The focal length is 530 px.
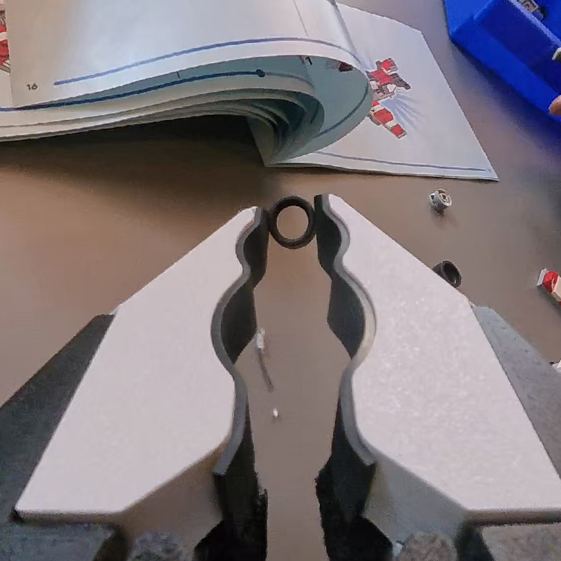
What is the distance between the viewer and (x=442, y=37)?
401 millimetres

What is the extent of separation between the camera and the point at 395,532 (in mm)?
73

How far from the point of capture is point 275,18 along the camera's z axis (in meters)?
0.172

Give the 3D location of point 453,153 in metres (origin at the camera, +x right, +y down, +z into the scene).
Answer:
(0.109, -0.080, 0.326)

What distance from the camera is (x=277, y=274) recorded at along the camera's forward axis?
20.0 centimetres

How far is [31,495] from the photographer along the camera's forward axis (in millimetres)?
67

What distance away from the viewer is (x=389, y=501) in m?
0.069

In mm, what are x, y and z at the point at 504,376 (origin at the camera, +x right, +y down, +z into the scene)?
(35, 14, 82)

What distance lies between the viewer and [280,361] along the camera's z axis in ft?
0.602

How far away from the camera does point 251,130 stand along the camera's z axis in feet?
0.737

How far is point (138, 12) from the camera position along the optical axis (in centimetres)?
17.1
